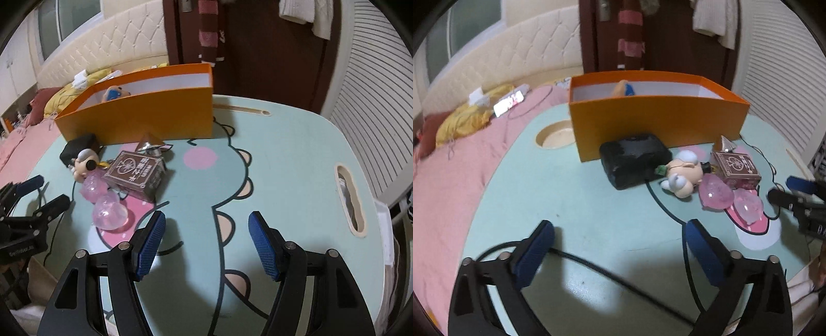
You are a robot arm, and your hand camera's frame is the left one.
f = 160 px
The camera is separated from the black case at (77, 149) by 14.9 centimeters.
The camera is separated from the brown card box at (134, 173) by 13.1 centimeters.
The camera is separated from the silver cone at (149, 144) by 15.5 centimeters.
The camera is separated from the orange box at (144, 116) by 15.9 centimeters.
